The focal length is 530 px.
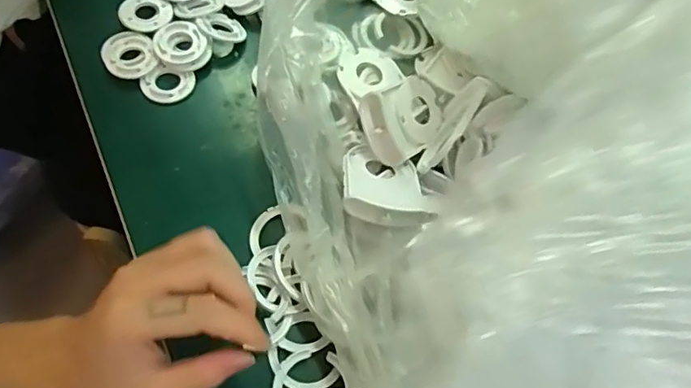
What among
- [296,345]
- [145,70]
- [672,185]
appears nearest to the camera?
[672,185]

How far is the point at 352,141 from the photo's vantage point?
0.43 m

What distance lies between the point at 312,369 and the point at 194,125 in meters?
0.21

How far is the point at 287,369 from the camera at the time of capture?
1.118 ft

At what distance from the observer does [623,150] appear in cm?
25.2

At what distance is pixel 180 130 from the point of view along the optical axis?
418 millimetres

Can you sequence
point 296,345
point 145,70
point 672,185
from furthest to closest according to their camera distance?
1. point 145,70
2. point 296,345
3. point 672,185

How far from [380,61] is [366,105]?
0.08 metres

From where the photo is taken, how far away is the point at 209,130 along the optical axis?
0.42m

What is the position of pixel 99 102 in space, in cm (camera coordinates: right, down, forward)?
(-20.2, -7.5, 41.6)

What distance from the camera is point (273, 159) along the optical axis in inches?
14.13

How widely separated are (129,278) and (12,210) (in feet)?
3.44

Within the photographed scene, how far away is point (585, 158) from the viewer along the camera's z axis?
0.26 metres

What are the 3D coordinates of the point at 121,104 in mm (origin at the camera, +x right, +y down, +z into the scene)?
(-184, -74, 419)

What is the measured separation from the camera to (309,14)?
471mm

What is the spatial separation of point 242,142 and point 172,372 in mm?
203

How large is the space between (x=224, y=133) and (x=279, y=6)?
0.12m

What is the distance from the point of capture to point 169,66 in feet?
1.42

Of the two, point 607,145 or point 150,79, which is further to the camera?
point 150,79

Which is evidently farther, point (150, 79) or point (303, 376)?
point (150, 79)

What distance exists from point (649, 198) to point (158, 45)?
1.209 ft

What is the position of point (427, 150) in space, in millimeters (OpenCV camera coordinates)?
(65, -36, 434)
